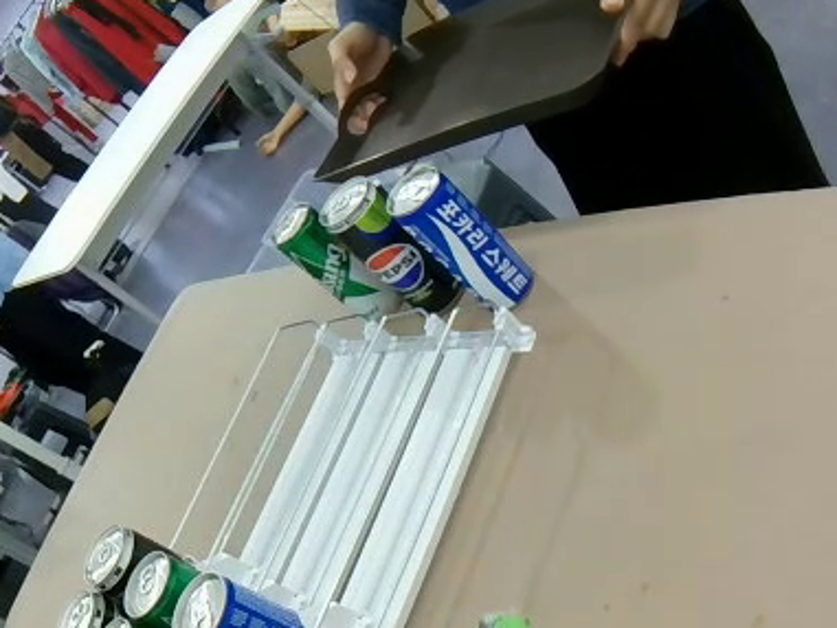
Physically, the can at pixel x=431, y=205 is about 13.5 centimetres in length.
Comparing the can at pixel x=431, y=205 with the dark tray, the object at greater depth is the dark tray.
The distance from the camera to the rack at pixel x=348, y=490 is 66.5 centimetres.
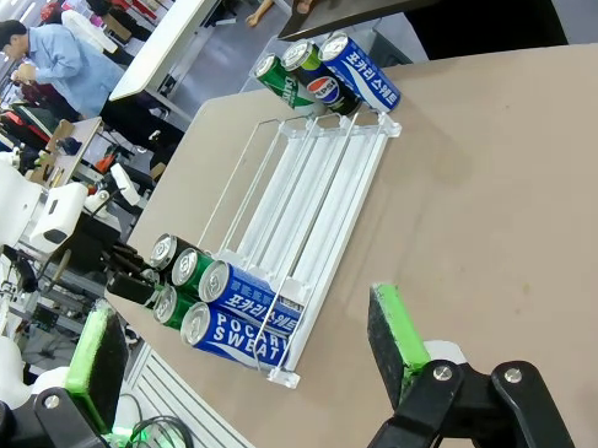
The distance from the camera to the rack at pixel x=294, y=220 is 66.2 centimetres.
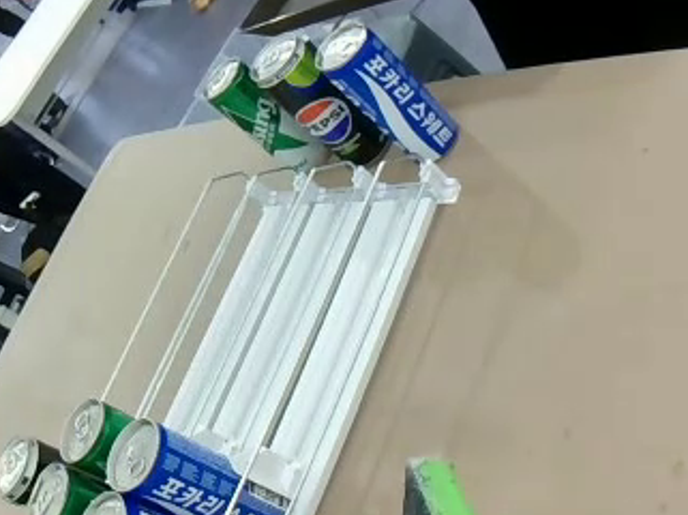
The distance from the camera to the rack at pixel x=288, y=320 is 67.0 centimetres.
